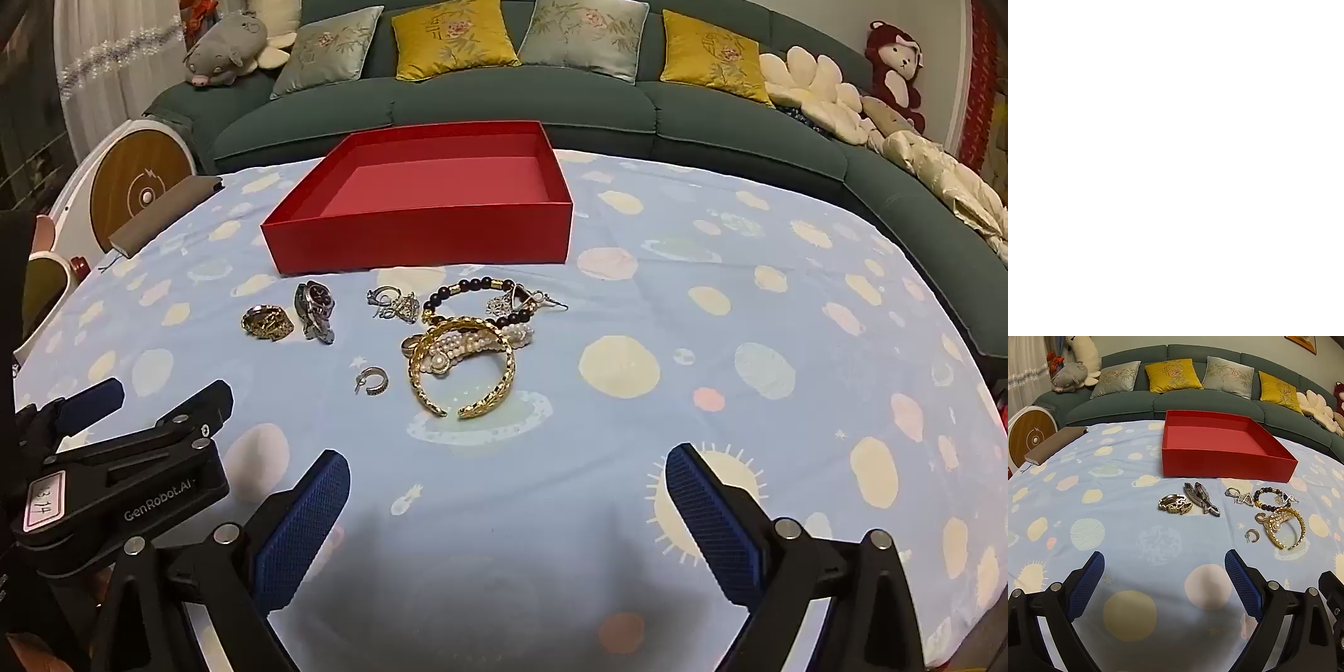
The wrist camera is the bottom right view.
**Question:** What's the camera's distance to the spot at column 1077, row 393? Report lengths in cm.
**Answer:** 93.1

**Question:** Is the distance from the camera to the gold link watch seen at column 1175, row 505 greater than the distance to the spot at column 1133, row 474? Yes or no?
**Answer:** No

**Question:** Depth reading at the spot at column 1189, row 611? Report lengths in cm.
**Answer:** 12.2

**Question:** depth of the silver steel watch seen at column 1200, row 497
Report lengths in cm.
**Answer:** 21.0

